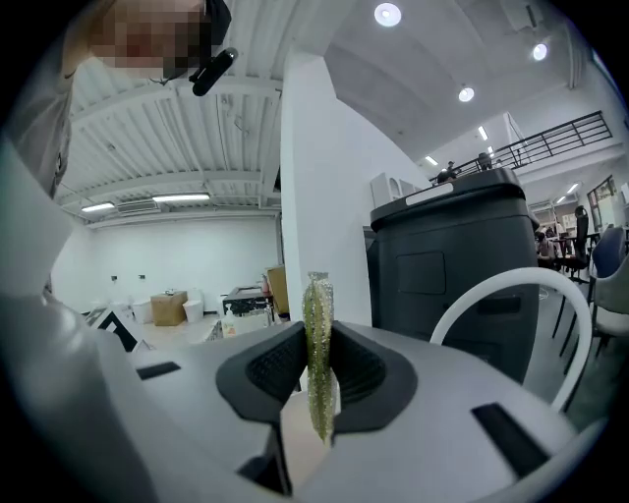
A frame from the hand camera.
The camera's distance to the scrubber at (317,353) comes out to 0.3 feet.
Relative to the camera, the spot at (282,306) sits at a depth of 4.8 feet.
The spot at (261,259) sits 12.5 feet from the camera.
The distance from the camera to the spot at (394,119) is 10.1 feet.
Of the spot at (238,221) and the spot at (421,185), the shallower in depth is the spot at (421,185).
From the viewpoint of this photo, the spot at (407,164) is 7.7 feet away.
The camera sees the spot at (337,251) at a depth of 1.5 feet.
